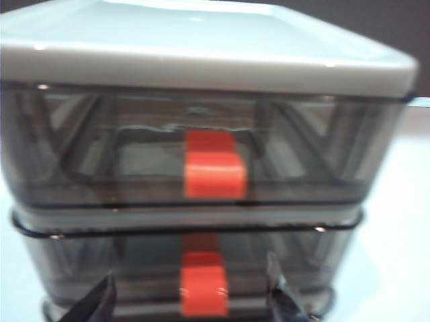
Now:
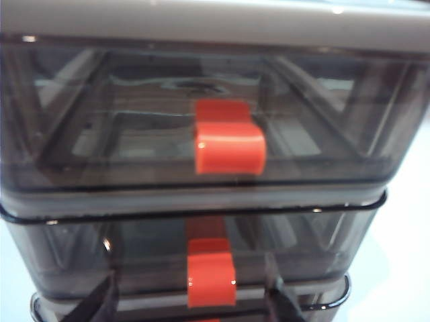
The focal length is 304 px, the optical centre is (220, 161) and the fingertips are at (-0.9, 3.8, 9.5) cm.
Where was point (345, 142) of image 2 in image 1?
[325, 165]
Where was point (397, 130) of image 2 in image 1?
[367, 159]
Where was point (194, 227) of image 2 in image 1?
[188, 241]
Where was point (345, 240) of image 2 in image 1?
[328, 256]
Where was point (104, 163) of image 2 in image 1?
[107, 182]
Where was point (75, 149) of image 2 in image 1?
[83, 164]
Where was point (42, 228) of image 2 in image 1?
[52, 240]
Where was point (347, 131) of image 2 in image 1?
[327, 156]
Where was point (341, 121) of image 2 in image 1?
[322, 146]
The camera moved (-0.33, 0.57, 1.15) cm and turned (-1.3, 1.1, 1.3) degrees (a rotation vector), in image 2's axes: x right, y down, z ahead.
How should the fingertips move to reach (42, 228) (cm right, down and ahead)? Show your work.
Same point in image 1: (52, 240)
Lens distortion: small
Corrected for the turn = (52, 240) rotated by (1.3, -1.1, -1.3) degrees = (47, 237)
Shift in y = 237 - 228 = 9 px, too small to triangulate
Estimated depth ≈ 9.8 cm
Right of the camera = (x - centre x) · depth / focal length = (42 - 220) · 9.8 / 304 = -5.7 cm
Down from the camera = (y - centre y) · depth / focal length = (228 - 161) · 9.8 / 304 = 2.2 cm
Offset = (right, down, depth) - fingertips = (-5.7, 2.2, 9.8) - (-0.9, 3.8, 9.5) = (-4.8, -1.6, 0.3) cm
Between the fingers? maybe
